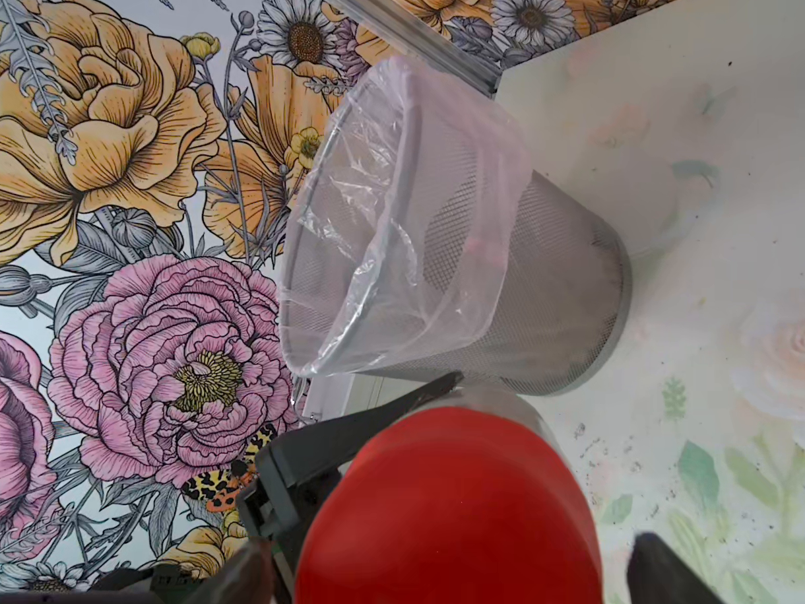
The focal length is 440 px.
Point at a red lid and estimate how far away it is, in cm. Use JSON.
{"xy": [450, 581], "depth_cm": 8.1}
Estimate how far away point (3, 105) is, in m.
0.514
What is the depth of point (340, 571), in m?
0.085
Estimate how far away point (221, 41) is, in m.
0.614
